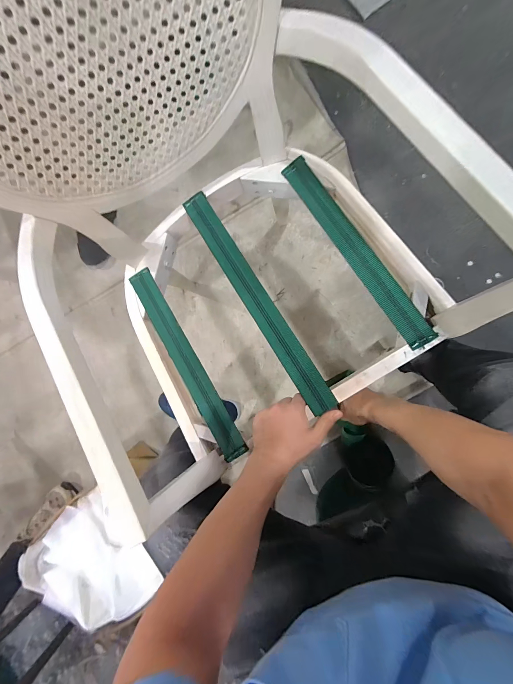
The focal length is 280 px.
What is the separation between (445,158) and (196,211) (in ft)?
1.32

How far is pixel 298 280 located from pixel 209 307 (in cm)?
31.8

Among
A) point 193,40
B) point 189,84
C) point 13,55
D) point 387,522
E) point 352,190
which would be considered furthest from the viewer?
point 352,190

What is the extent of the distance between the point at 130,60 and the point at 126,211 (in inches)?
30.49

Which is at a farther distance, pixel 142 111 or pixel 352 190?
pixel 352 190

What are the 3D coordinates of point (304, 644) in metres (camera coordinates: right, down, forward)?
(0.038, 0.237, 0.219)

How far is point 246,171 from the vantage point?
527 millimetres

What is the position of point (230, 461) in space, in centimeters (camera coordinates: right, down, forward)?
(-4.6, 21.3, 49.8)

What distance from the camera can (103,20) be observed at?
11.23 inches

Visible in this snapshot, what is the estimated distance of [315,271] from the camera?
92.2 centimetres

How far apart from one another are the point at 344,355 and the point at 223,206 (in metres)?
0.64

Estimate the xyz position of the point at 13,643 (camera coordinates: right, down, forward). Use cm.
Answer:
(-86.8, 107.9, 100.3)

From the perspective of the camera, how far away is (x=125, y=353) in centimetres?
103.4

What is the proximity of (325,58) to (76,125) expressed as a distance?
1.041ft

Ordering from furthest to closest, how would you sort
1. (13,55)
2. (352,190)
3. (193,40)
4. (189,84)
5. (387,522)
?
(352,190), (387,522), (189,84), (193,40), (13,55)

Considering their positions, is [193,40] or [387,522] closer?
[193,40]

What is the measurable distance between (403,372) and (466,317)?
443mm

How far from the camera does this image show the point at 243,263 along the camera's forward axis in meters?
0.52

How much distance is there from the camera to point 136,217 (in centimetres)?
102.4

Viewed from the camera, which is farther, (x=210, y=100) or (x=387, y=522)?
(x=387, y=522)

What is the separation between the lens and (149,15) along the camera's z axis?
294 mm

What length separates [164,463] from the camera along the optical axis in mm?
501

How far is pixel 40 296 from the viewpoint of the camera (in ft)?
1.23
